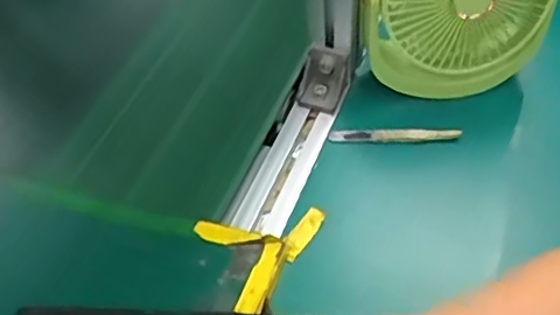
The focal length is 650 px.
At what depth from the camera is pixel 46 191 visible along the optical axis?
0.533 meters

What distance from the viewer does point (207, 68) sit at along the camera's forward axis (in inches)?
24.63

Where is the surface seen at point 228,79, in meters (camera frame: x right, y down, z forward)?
(-0.045, -0.072, 0.623)

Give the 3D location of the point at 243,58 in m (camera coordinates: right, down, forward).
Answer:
(-0.031, -0.090, 0.608)

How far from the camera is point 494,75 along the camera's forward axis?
0.568 m

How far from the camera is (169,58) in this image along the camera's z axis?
0.640 m

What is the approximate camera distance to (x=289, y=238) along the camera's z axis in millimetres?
503

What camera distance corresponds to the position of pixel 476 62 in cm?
56.4

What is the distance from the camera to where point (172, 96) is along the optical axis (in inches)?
25.27

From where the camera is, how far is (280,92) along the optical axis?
608 millimetres

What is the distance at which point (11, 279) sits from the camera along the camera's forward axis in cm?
62.6

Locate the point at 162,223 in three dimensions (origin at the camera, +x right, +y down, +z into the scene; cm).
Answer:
(-8.4, 4.9, 49.9)
